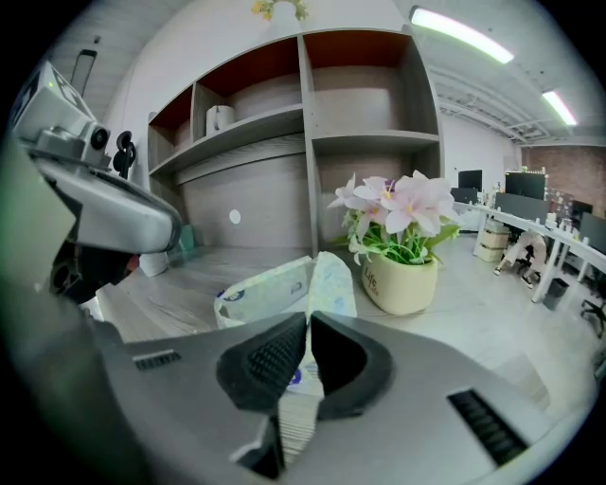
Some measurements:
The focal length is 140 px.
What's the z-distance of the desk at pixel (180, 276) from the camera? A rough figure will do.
31 centimetres.
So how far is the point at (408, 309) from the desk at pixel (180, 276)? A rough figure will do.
51 centimetres.
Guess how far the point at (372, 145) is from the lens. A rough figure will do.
25 centimetres.
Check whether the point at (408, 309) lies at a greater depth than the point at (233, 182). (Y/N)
N.
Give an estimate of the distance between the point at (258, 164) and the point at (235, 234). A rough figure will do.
26 centimetres.
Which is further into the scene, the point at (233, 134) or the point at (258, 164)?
The point at (258, 164).
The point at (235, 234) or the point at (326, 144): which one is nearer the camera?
The point at (326, 144).
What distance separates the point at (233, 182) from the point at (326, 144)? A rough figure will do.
33 centimetres.
